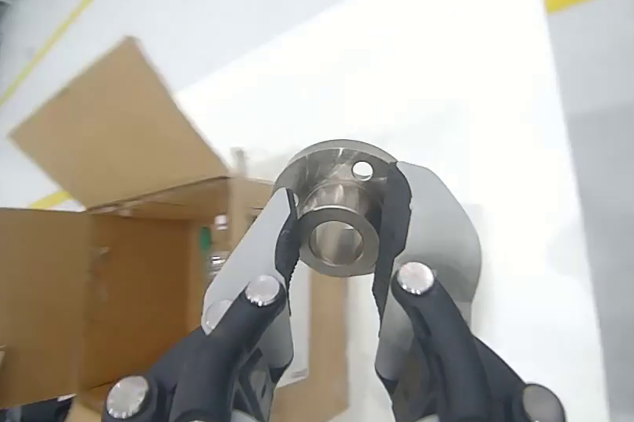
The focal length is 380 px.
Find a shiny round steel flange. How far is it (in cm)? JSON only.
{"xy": [334, 178], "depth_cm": 12.3}
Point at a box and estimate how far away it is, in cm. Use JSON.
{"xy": [80, 298], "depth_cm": 47.4}
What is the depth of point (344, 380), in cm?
39.6
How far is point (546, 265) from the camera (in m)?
0.304
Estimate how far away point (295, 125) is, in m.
0.490
